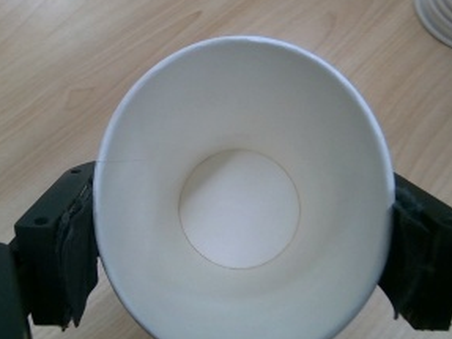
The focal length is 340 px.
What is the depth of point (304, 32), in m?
0.235
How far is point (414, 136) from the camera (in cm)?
21.7
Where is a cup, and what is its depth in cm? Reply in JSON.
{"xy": [243, 202], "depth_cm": 12.8}
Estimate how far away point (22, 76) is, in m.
0.212
